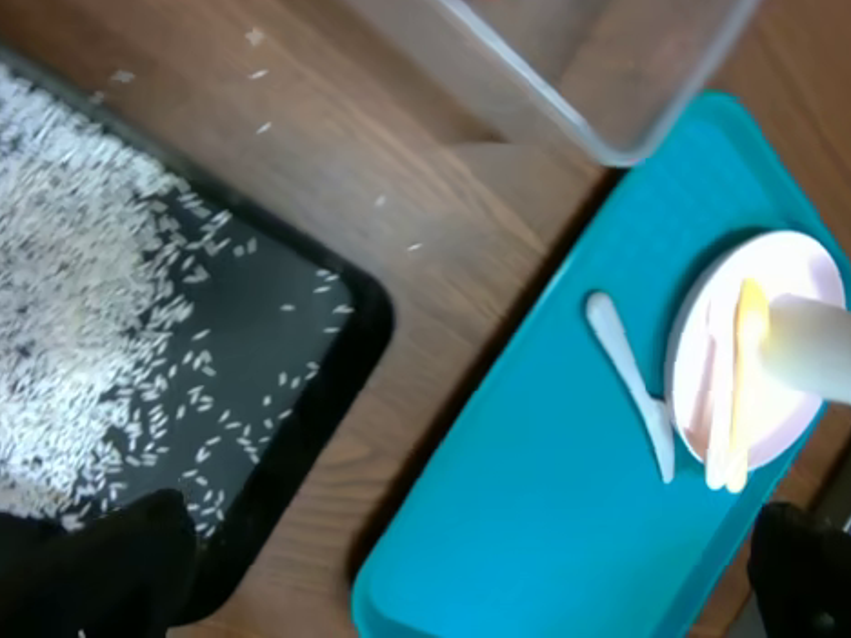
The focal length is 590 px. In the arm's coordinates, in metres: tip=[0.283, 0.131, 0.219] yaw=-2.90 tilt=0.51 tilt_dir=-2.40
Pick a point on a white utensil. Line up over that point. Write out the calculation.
White utensil: pixel (606, 326)
Spot straight below the gripper: (269, 290)
Gap right in the picture ≈ 0.203 m
Gap up in the picture ≈ -0.037 m
Picture right, in the arm's axes = (cos(yaw), sin(yaw)) = (cos(-2.90), sin(-2.90)) = (-0.971, -0.239)
Picture up, in the arm's axes = (-sin(yaw), cos(yaw)) = (0.239, -0.971)
Move = gap right × picture right + gap up × picture up = 0.203 × (-0.971, -0.239) + (-0.037) × (0.239, -0.971) = (-0.206, -0.013) m
Target = tip + move = (0.283, 0.131) + (-0.206, -0.013) = (0.077, 0.118) m
Length of the move = √((-0.206)² + (-0.013)²) = 0.206 m
Lined up already (within 0.02 m)? 0.206 ≥ 0.02, so no
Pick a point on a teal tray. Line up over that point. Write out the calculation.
Teal tray: pixel (540, 544)
Spot straight below the gripper: (269, 290)
Gap right in the picture ≈ 0.169 m
Gap up in the picture ≈ -0.191 m
Picture right, in the arm's axes = (cos(yaw), sin(yaw)) = (cos(-2.90), sin(-2.90)) = (-0.971, -0.239)
Picture up, in the arm's axes = (-sin(yaw), cos(yaw)) = (0.239, -0.971)
Move = gap right × picture right + gap up × picture up = 0.169 × (-0.971, -0.239) + (-0.191) × (0.239, -0.971) = (-0.210, 0.145) m
Target = tip + move = (0.283, 0.131) + (-0.210, 0.145) = (0.073, 0.276) m
Length of the move = √((-0.210)² + 0.145²) = 0.255 m
Lined up already (within 0.02 m)? 0.255 ≥ 0.02, so no
